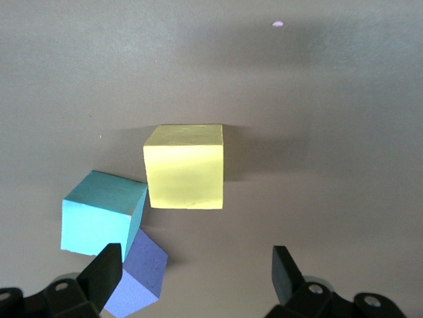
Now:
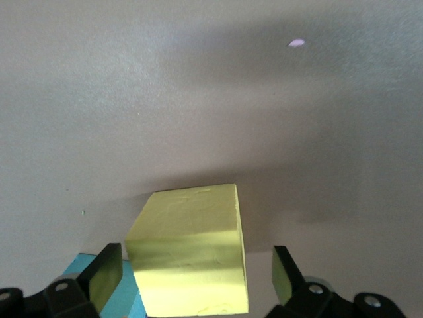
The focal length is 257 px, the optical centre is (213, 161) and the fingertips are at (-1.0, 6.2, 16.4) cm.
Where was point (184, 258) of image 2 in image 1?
[184, 163]
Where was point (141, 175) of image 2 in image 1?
[151, 111]
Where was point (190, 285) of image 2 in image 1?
[185, 183]
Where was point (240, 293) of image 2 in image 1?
[218, 193]
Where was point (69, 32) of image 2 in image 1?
out of view
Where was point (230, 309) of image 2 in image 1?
[210, 204]
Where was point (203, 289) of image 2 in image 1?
[193, 188]
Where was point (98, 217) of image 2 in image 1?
[113, 141]
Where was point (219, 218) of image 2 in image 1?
[210, 139]
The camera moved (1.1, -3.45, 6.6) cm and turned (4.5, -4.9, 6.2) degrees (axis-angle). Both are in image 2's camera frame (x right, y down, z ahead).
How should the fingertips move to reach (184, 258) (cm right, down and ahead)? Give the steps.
Same point in image 1: (184, 163)
Lens distortion: small
Without the rotation = (184, 163) rotated by (-4.5, 4.9, -6.2) degrees = (207, 185)
Parallax in y = 185 - 258 = -73 px
Pixels from centre = 185 - 161 = 24 px
Depth = (focal length * move down - pixels from centre * move ahead) / parallax = (257 * (-3.45) - 24 * 6.6) / (-73) = (-886.65 - 158.4) / (-73) = -1045.05 / (-73) = 14.3 cm
Right of the camera = (x - centre x) * depth / focal length = (184 - 213) * 14.3 / 257 = -1.6 cm
Down from the camera = (y - centre y) * depth / focal length = (258 - 161) * 14.3 / 257 = 5.4 cm
Offset = (right, down, depth) - fingertips = (-1.6, 5.4, 14.3) - (-1.0, 6.2, 16.4) = (-0.6, -0.8, -2.1) cm
Would closing now pinch that exact spot? maybe
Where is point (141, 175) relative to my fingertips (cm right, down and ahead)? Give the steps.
Same point in image 1: (151, 111)
Lens distortion: small
Without the rotation = (151, 111) rotated by (-4.5, 4.9, -6.2) degrees = (171, 138)
Parallax in y = 138 - 175 = -37 px
Pixels from centre = 138 - 161 = -23 px
Depth = (focal length * move down - pixels from centre * move ahead) / parallax = (257 * (-3.45) - (-23) * 6.6) / (-37) = (-886.65 - (-151.8)) / (-37) = -734.85 / (-37) = 19.9 cm
Right of the camera = (x - centre x) * depth / focal length = (141 - 213) * 19.9 / 257 = -5.6 cm
Down from the camera = (y - centre y) * depth / focal length = (175 - 161) * 19.9 / 257 = 1.1 cm
Offset = (right, down, depth) - fingertips = (-5.6, 1.1, 19.9) - (-1.0, 6.2, 16.4) = (-4.6, -5.1, 3.5) cm
Would closing now pinch that exact spot? no
